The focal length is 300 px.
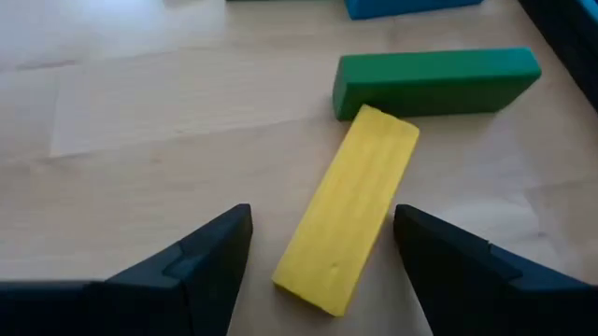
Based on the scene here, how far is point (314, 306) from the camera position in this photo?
10.3 centimetres

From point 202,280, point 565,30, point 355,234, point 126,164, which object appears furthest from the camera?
point 565,30

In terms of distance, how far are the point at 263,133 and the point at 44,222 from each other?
3.51 inches

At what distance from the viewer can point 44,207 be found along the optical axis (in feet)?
0.373

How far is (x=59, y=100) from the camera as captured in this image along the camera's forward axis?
0.435 ft

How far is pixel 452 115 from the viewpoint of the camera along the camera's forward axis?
13.4 cm

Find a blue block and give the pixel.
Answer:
(411, 7)

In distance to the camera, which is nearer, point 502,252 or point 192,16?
point 502,252

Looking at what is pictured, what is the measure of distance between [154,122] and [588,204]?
0.180 metres

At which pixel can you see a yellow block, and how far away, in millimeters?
(348, 221), 102 millimeters

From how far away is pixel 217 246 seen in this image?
71 mm

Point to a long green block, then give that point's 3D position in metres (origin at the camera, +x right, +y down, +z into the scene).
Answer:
[435,83], at (0.052, -0.031, 0.114)

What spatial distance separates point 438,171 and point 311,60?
0.077 meters

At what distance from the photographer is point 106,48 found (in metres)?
0.145

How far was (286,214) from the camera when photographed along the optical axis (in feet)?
0.378

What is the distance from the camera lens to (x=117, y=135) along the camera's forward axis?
4.98 inches

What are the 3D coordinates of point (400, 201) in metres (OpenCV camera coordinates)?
(0.040, 0.014, 0.118)

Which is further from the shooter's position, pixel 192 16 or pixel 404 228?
pixel 192 16

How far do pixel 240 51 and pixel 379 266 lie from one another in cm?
11.4

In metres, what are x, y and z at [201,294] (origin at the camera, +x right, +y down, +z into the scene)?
(-0.020, 0.027, 0.064)
